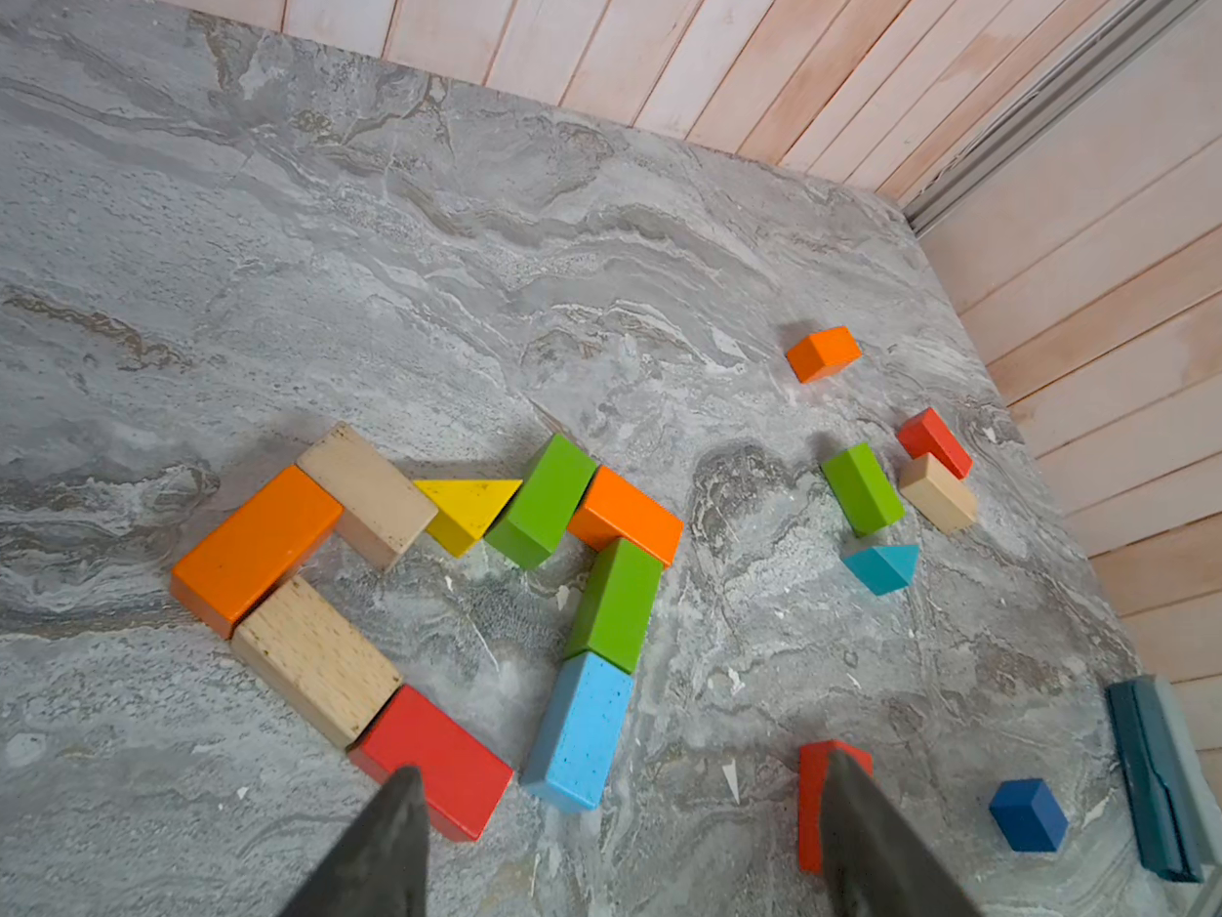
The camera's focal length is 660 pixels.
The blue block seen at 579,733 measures 3.6 cm across.
